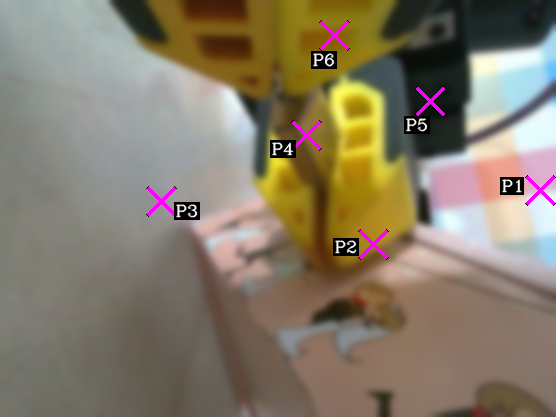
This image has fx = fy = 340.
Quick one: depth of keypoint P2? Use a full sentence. The distance from the camera to keypoint P2 comes out to 12.0 cm.
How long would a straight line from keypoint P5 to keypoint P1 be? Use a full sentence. The distance separating keypoint P5 and keypoint P1 is roughly 71.7 cm.
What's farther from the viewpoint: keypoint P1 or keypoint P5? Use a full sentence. Depth comparison of keypoint P1 and keypoint P5: the farther is keypoint P1.
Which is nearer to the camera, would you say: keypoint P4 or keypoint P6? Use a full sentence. Of keypoint P4 and keypoint P6, nearest the camera position is keypoint P6.
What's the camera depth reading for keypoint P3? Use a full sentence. The camera sees keypoint P3 at a depth of 20.5 cm.
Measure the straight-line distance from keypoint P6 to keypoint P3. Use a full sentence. The distance of keypoint P6 from keypoint P3 is about 16.1 cm.
